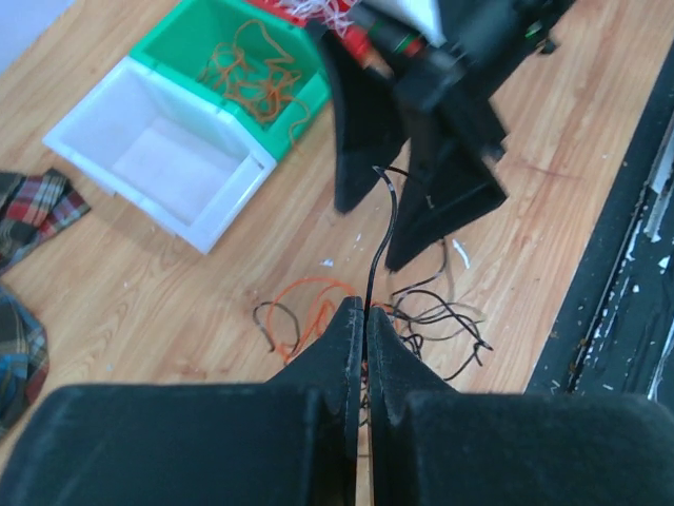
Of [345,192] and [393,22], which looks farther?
[345,192]

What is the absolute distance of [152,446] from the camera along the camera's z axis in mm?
33

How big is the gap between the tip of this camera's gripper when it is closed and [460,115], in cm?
9.8

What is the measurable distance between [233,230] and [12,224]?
0.751 ft

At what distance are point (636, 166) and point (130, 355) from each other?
568 millimetres

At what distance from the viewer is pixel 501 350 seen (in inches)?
16.71

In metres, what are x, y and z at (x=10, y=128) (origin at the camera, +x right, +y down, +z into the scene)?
(-0.381, -0.146, 0.554)

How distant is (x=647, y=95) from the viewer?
509mm

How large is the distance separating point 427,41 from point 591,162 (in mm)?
380

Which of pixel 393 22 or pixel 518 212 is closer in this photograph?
pixel 393 22

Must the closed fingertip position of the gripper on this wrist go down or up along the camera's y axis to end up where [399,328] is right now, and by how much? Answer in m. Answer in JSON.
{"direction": "down", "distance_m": 0.053}

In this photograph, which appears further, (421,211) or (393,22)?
(421,211)

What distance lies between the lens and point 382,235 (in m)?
0.474

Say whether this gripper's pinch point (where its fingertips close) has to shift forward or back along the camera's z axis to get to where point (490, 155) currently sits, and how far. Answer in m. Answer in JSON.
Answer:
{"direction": "forward", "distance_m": 0.087}

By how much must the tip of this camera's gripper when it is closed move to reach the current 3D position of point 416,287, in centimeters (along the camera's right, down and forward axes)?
(7.1, 1.4, 30.3)

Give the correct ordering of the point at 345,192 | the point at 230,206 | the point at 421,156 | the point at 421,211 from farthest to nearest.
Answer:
the point at 230,206
the point at 345,192
the point at 421,211
the point at 421,156

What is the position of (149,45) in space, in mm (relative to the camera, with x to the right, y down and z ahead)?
(-193, -213, 481)

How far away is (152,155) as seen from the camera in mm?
525

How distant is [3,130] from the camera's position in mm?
554

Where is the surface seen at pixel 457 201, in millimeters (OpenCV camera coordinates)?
(67, -28, 248)

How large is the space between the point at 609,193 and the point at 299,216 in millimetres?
336

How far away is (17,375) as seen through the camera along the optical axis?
0.433 metres

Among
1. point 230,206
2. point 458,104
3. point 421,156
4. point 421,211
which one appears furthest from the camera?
point 230,206

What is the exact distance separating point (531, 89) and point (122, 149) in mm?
475

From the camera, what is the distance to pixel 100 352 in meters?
0.455

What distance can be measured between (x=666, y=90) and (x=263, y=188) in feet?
1.591

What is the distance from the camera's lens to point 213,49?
22.05 inches
